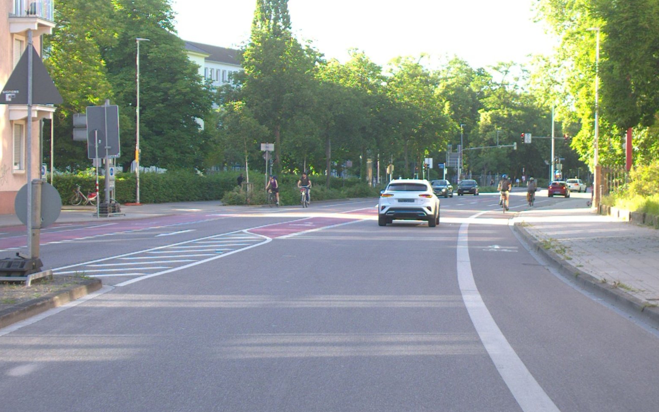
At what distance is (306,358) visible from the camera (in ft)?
40.1

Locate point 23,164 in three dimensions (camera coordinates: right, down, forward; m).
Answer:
(-12.06, -1.60, 57.49)

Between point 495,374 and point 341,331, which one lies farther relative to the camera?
point 341,331

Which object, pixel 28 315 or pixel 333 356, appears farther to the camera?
pixel 28 315

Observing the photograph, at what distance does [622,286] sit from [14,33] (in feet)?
132

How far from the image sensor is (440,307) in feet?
58.7

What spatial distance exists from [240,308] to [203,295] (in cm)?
174

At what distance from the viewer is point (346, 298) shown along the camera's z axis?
60.6 ft

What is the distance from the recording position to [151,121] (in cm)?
7619

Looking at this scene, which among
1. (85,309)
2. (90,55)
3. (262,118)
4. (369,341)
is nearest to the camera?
(369,341)

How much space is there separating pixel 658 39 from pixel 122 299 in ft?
47.6

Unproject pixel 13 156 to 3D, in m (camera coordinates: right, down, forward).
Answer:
(-12.22, -1.91, 56.31)

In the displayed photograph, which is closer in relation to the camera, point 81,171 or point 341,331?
point 341,331

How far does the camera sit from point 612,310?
60.5 ft

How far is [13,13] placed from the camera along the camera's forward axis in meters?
56.1

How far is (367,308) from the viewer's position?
17172 mm

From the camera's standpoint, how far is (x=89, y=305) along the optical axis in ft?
53.3

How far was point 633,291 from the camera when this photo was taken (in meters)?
19.6

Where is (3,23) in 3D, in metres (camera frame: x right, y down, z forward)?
(-12.34, -6.86, 55.06)

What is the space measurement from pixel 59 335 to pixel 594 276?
1174 cm

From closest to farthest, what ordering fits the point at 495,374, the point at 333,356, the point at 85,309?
the point at 495,374 → the point at 333,356 → the point at 85,309

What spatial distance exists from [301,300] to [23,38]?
41765 millimetres

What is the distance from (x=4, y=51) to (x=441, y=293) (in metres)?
38.8
